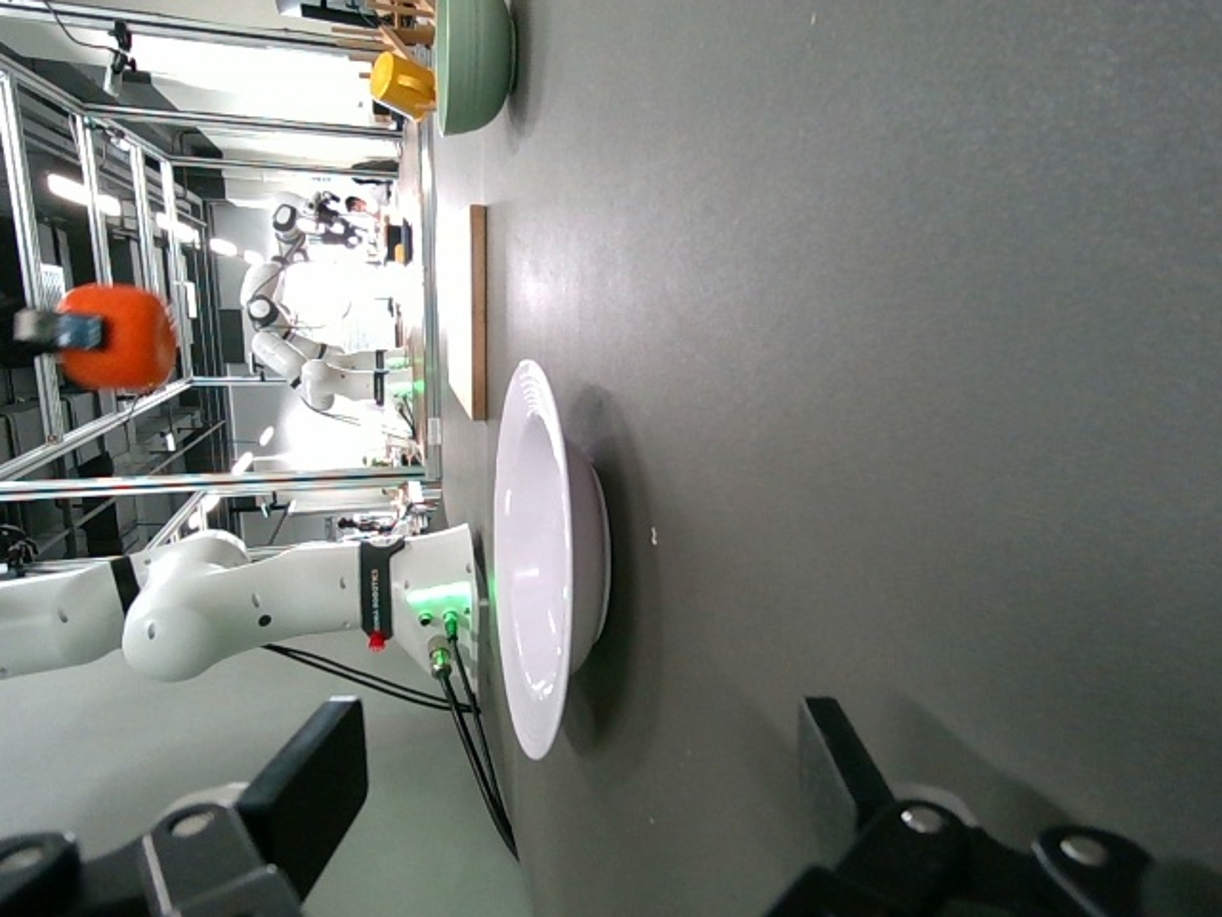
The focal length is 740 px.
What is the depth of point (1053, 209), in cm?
12.6
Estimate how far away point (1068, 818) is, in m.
0.13
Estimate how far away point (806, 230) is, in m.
0.20
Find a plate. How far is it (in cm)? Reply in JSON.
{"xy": [541, 562], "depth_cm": 47.9}
